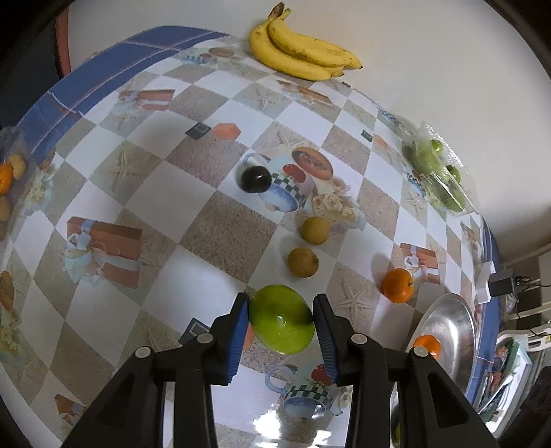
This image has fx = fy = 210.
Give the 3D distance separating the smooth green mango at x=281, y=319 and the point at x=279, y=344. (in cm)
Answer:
approximately 1.6cm
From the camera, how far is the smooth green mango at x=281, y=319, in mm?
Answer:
approximately 108mm
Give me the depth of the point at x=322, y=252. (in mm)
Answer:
approximately 199mm
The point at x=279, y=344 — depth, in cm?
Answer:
approximately 10.9cm
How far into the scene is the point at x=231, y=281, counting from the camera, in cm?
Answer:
approximately 16.6cm
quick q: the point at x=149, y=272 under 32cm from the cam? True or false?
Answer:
true
